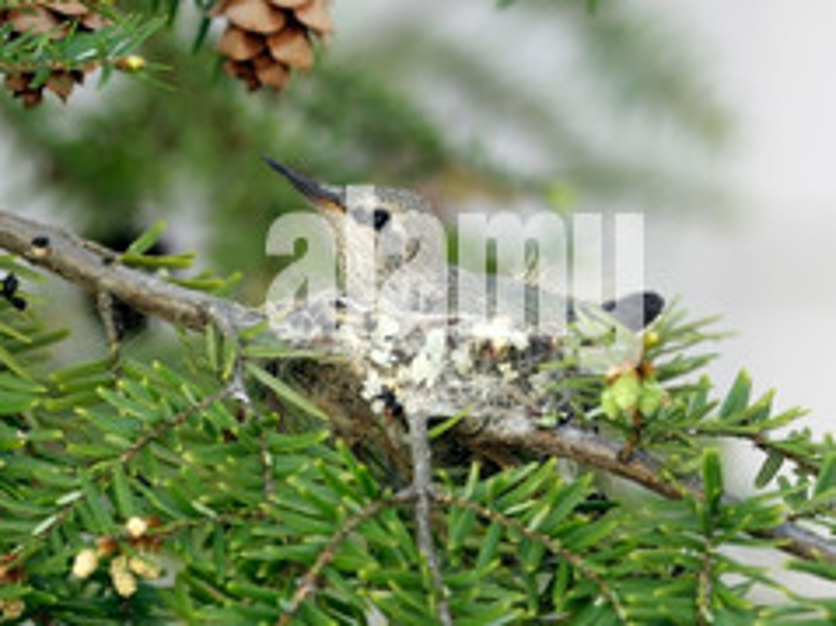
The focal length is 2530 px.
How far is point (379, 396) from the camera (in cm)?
32.8
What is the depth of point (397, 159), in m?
0.487
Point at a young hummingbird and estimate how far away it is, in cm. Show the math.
Position in the image: (424, 271)
Edges: (267, 162), (638, 330)
Apparent size = sqrt((638 - 267)^2 + (330 - 162)^2) = 407 px
Physical size ≈ 6.6 cm
Distance = focal length * physical size / apparent size = 2530 * 6.6 / 407 = 41.0 cm
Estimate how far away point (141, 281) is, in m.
0.332
